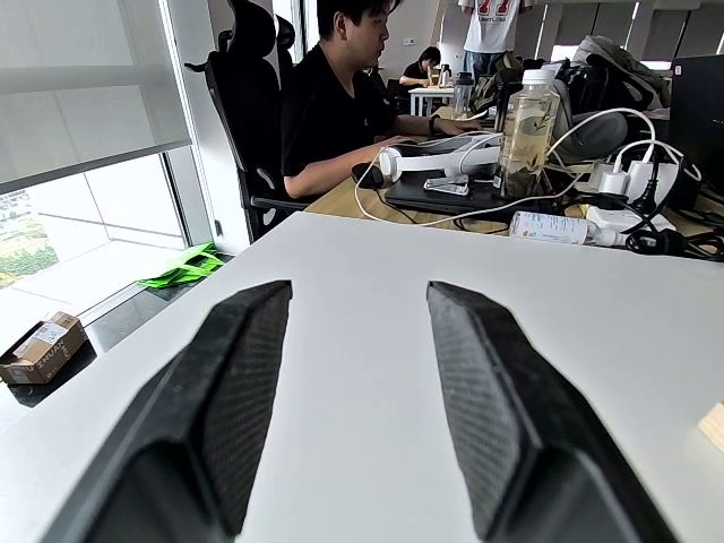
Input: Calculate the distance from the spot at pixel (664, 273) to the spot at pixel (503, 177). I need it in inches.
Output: 9.9 inches.
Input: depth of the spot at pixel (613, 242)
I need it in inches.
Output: 17.6 inches.
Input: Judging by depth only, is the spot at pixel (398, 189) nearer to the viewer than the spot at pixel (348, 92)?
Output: Yes.
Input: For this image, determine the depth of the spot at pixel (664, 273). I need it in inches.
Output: 15.4 inches.
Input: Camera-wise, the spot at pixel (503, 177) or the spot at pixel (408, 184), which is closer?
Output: The spot at pixel (503, 177).
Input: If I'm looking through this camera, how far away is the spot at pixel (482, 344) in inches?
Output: 2.5 inches.
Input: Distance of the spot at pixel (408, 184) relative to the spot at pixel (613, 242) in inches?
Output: 13.3 inches.
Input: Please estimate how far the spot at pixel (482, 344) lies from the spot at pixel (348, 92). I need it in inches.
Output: 45.9 inches.
